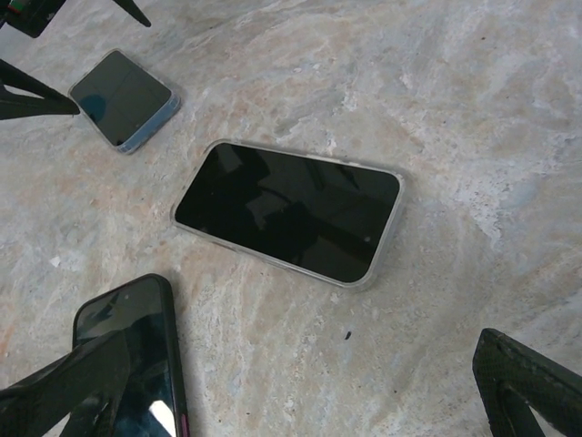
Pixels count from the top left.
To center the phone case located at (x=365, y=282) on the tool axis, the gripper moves 3.3 centimeters to the right and 3.6 centimeters down.
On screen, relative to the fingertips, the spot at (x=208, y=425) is lower.
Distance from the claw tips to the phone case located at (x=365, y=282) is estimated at 9.4 centimeters.
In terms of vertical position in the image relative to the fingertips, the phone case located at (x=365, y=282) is further up.
